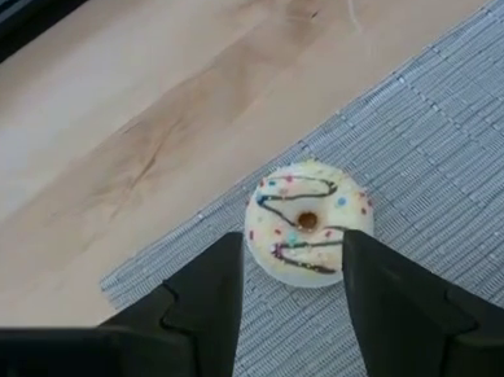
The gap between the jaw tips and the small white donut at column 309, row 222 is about 4.6 centimeters.
